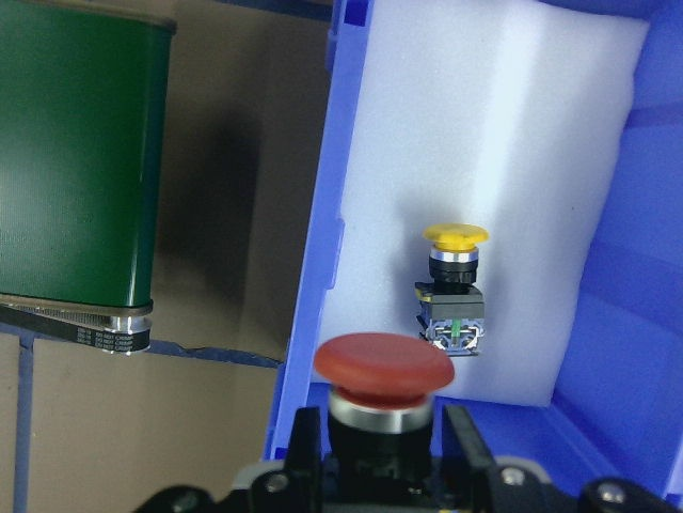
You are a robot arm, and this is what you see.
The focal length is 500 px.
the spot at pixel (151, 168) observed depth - 27 cm
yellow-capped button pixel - (457, 284)
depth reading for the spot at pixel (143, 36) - 25 cm
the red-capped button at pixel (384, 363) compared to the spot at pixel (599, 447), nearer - The red-capped button at pixel (384, 363)
